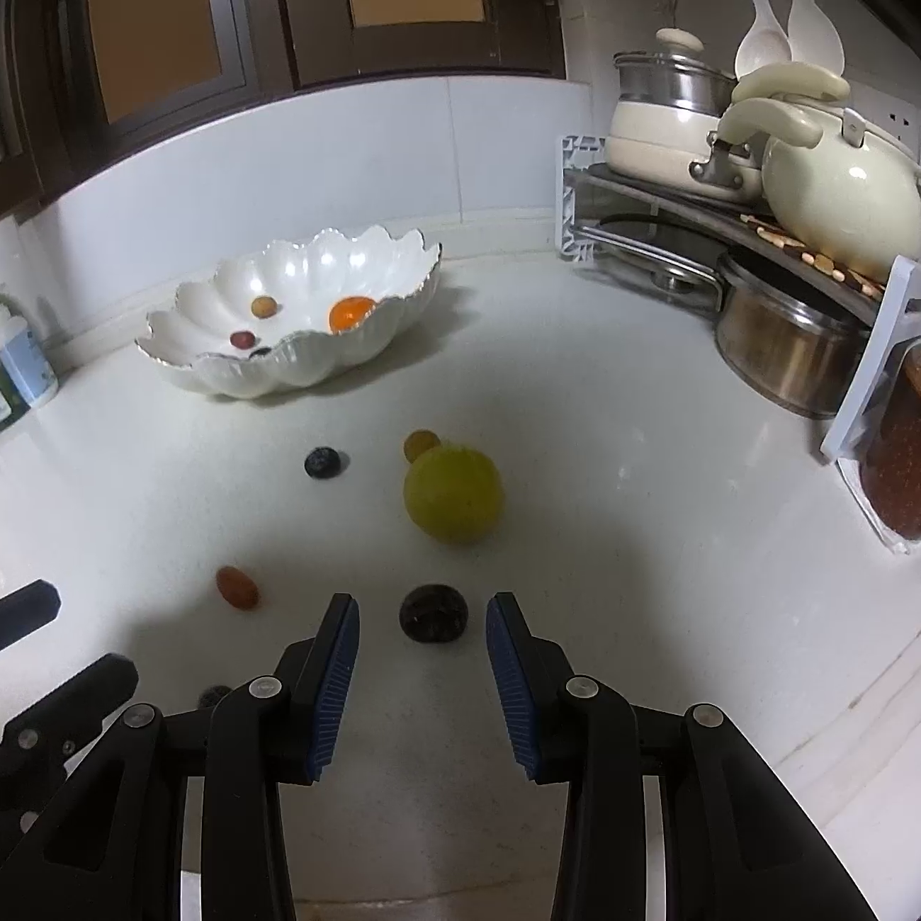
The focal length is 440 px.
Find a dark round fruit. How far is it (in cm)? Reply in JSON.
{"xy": [433, 613], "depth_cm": 17.5}
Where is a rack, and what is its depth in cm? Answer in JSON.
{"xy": [661, 197], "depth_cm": 27.3}
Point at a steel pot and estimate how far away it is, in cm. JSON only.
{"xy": [785, 353], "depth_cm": 24.1}
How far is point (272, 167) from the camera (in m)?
0.385
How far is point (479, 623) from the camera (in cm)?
19.2
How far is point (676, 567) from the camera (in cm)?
19.6
